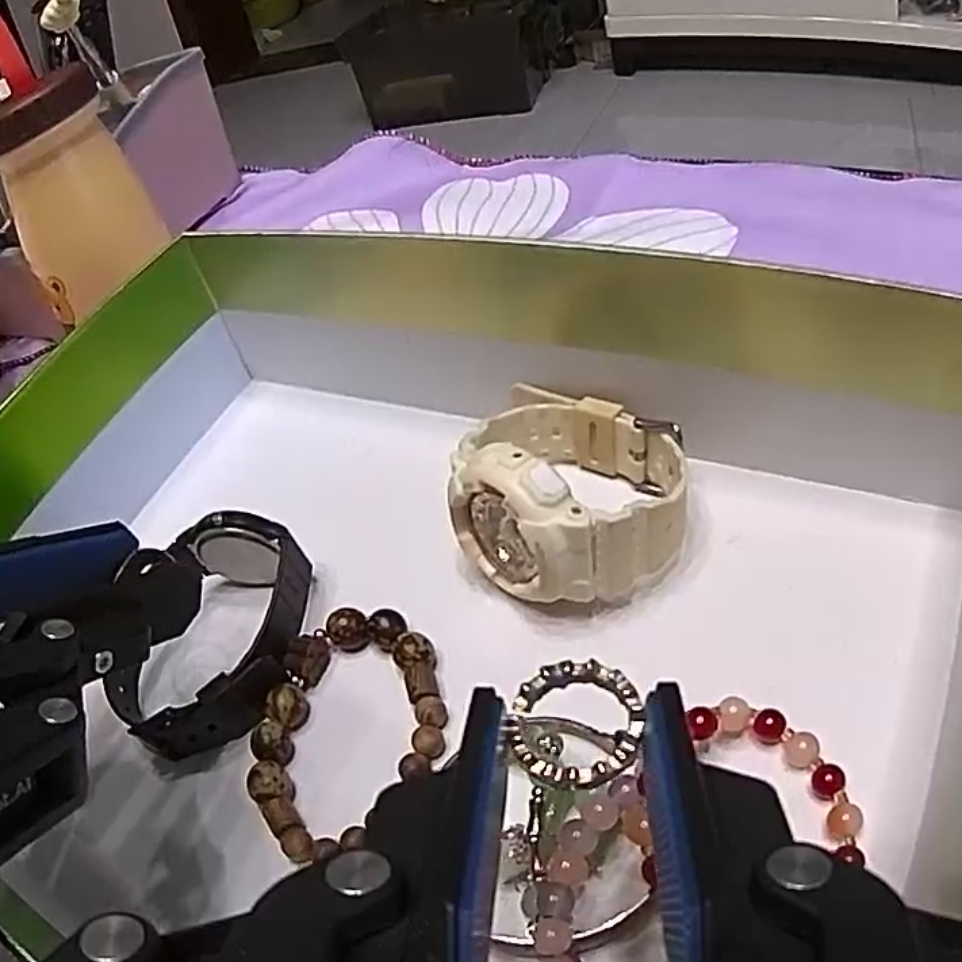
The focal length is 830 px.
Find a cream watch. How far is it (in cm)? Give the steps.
Pixel: (528, 533)
Edge pixels: (449, 485), (686, 511)
Apparent size = sqrt((686 - 449)^2 + (511 - 485)^2) = 238 px
Real size: about 6.1 cm
Distance from the camera = focal length * real size / apparent size = 830 * 6.1 / 238 = 21.3 cm
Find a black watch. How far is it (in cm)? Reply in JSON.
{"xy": [236, 545], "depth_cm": 22.8}
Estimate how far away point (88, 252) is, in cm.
31.2
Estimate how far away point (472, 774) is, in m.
0.100
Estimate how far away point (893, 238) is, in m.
0.326
